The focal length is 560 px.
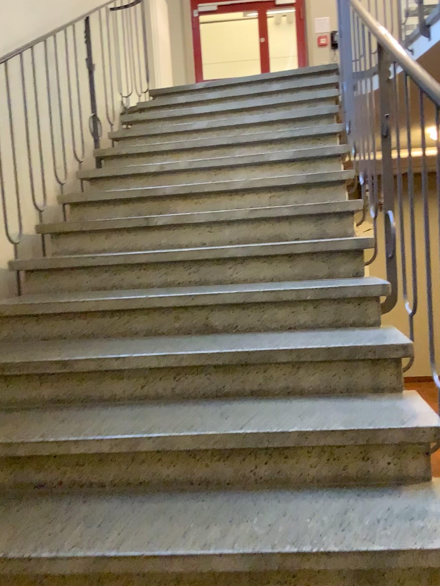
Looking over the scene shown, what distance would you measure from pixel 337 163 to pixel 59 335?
175 cm

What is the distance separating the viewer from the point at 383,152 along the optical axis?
2.11 m

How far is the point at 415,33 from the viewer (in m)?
3.69

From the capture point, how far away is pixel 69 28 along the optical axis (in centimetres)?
346

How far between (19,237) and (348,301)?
169 centimetres

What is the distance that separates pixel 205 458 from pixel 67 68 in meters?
2.68

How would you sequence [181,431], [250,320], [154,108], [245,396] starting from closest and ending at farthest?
[181,431] < [245,396] < [250,320] < [154,108]

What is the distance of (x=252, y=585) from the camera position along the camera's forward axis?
1.32m

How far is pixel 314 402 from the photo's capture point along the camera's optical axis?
1.76 meters

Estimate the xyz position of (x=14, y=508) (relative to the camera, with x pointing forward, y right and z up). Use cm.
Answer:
(156, -56, -59)

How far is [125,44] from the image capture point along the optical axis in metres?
4.56

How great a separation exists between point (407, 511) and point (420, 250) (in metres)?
0.71

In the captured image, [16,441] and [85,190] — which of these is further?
[85,190]

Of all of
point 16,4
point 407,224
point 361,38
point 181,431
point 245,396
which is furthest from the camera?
point 16,4

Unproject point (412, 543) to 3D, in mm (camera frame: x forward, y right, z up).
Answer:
(1262, 425, -553)

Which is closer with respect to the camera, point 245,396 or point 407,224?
point 407,224

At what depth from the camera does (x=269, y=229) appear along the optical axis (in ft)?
8.62

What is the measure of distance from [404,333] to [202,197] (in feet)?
4.89

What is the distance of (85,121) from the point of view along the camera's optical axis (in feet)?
11.8

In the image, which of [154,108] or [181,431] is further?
[154,108]

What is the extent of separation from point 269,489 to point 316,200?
1.57 m

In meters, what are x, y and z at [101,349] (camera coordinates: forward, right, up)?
(2.09, -0.44, -0.21)

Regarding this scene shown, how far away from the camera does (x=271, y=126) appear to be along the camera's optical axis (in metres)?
3.65
